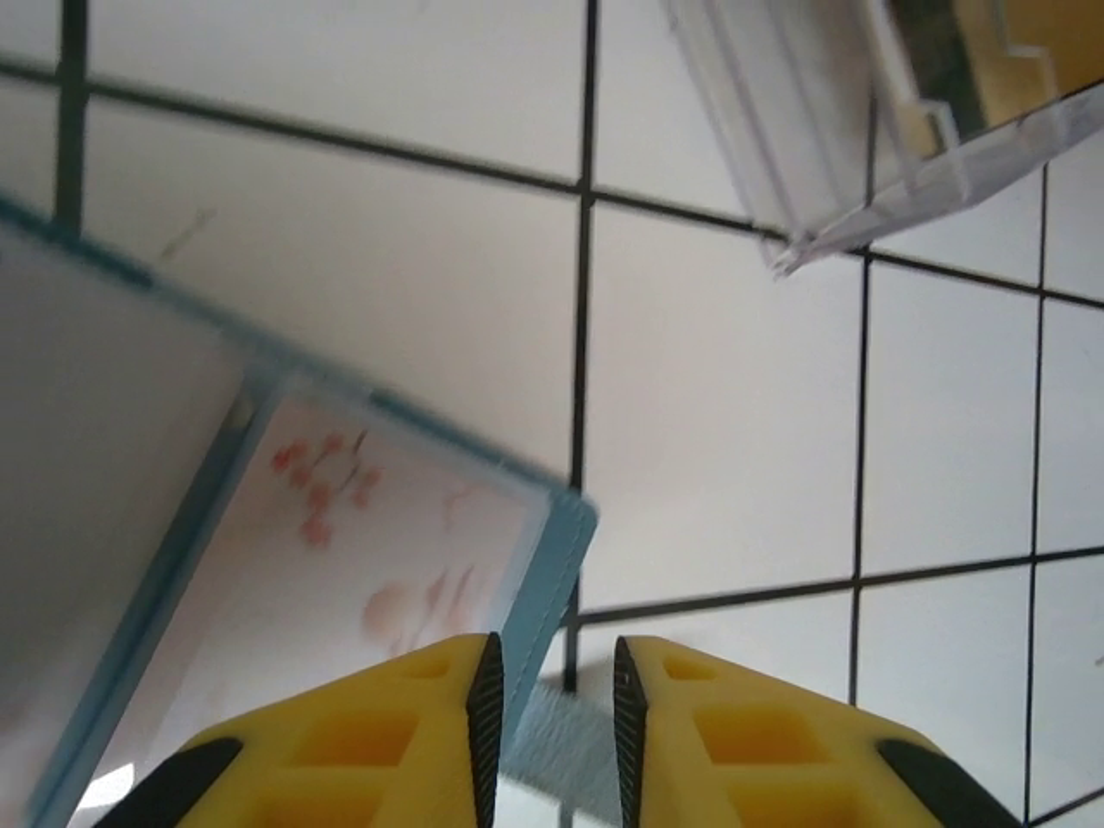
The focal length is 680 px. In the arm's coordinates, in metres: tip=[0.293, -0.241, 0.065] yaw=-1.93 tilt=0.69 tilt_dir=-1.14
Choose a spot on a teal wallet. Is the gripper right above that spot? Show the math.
Teal wallet: at (388, 578)
Where the gripper would land: (442, 596)
Offset right in the image ~ -0.010 m
Offset up in the image ~ 0.005 m
Image right, in the arm's axes = (cos(yaw), sin(yaw)) = (cos(-1.93), sin(-1.93)) = (-0.352, -0.936)
Image up, in the arm's axes = (-sin(yaw), cos(yaw)) = (0.936, -0.352)
Move = offset right * image right + offset up * image up = -0.010 * (-0.352, -0.936) + 0.005 * (0.936, -0.352) = (0.008, 0.008) m
New position = tip + move = (0.293, -0.241) + (0.008, 0.008) = (0.301, -0.233) m
Distance to move = sqrt(0.008**2 + 0.008**2) = 0.011 m
Lined up (within 0.02 m)? 0.011 < 0.02, so yes
